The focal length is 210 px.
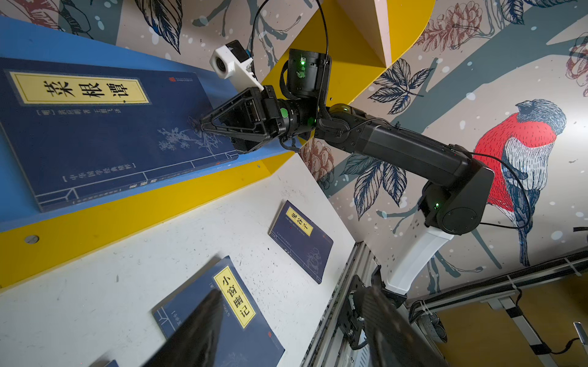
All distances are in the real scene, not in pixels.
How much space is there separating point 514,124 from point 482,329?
0.67m

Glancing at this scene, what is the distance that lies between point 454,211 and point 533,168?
47.9 centimetres

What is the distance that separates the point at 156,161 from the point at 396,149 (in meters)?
0.34

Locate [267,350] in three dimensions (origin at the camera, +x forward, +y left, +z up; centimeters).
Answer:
(34.3, 4.2, -26.7)

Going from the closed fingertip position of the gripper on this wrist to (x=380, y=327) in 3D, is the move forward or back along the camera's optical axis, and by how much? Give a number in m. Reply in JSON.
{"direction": "back", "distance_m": 0.017}

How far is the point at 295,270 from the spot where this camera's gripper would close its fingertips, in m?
0.44

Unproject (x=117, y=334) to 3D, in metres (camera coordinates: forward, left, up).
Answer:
(0.243, 0.206, -0.172)

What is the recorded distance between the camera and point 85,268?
25.3cm

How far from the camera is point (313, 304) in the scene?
1.592ft

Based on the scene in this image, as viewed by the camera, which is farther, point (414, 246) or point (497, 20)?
point (497, 20)

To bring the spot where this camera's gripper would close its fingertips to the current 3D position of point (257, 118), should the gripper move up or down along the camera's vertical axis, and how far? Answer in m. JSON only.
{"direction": "up", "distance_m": 0.126}

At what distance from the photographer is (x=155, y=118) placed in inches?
9.58

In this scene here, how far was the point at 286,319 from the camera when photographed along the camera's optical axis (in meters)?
0.41

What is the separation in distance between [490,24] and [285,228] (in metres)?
0.76

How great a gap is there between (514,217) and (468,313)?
1.240ft

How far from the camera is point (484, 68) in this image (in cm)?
58.1

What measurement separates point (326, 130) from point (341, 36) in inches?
10.21

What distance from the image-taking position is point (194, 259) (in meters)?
0.35

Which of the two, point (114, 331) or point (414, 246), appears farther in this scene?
point (414, 246)

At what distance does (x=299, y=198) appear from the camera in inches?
27.01

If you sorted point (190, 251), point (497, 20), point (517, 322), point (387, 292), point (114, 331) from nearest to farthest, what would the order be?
point (114, 331) < point (190, 251) < point (387, 292) < point (497, 20) < point (517, 322)

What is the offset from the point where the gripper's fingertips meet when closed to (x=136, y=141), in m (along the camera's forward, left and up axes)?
(0.120, 0.161, 0.087)

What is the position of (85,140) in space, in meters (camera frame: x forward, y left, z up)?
(0.182, 0.182, 0.031)

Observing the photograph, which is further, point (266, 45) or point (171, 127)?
point (266, 45)

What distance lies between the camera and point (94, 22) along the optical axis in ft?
1.33

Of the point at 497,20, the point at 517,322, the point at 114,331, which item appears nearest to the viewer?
the point at 114,331

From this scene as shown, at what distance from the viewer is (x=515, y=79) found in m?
0.56
